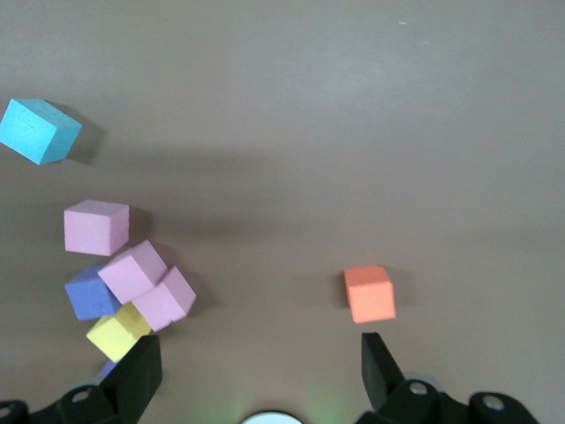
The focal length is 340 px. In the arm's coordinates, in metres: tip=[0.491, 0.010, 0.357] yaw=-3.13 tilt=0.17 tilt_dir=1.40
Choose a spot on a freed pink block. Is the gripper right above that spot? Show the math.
Freed pink block: at (138, 268)
Where the gripper would land: (282, 185)
Error right in the image ≈ -0.206 m
Error up in the image ≈ -0.107 m
Image right, in the arm's axes = (cos(yaw), sin(yaw)) = (cos(-3.13), sin(-3.13)) = (-1.000, -0.012)
Image up, in the arm's axes = (-sin(yaw), cos(yaw)) = (0.012, -1.000)
Move = error right · image right + error up · image up = -0.206 · (-1.000, -0.012) + (-0.107) · (0.012, -1.000) = (0.205, 0.109) m
New position = tip + move = (0.491, 0.010) + (0.205, 0.109) = (0.696, 0.119) m
Distance to move = √(0.205² + 0.109²) = 0.232 m
Lined up (within 0.02 m)? 0.232 ≥ 0.02, so no
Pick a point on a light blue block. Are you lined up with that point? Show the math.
Light blue block: at (36, 128)
Where the gripper would land: (282, 185)
Error right in the image ≈ -0.308 m
Error up in the image ≈ 0.091 m
Image right, in the arm's axes = (cos(yaw), sin(yaw)) = (cos(-3.13), sin(-3.13)) = (-1.000, -0.012)
Image up, in the arm's axes = (-sin(yaw), cos(yaw)) = (0.012, -1.000)
Move = error right · image right + error up · image up = -0.308 · (-1.000, -0.012) + 0.091 · (0.012, -1.000) = (0.309, -0.087) m
New position = tip + move = (0.491, 0.010) + (0.309, -0.087) = (0.800, -0.077) m
Distance to move = √(0.309² + (-0.087)²) = 0.321 m
Lined up (within 0.02 m)? 0.321 ≥ 0.02, so no
